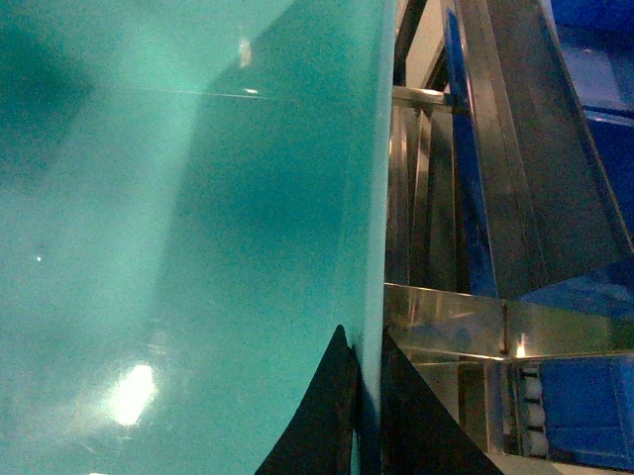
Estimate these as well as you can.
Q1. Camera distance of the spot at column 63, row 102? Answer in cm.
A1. 22.3 cm

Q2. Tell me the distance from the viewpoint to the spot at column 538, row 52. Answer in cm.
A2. 34.6 cm

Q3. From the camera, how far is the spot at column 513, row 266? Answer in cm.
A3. 24.7 cm

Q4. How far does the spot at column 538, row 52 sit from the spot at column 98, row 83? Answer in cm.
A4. 34.6 cm

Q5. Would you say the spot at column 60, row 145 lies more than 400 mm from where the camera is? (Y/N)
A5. N

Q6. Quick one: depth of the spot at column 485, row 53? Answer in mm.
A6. 408 mm

